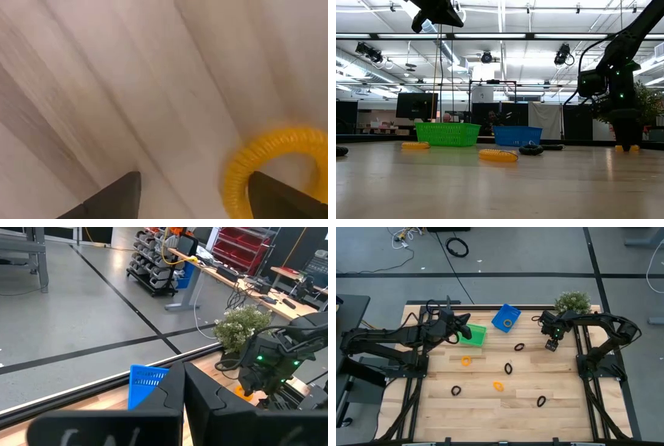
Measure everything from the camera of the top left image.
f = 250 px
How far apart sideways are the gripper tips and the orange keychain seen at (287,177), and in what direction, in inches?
right by 1.7
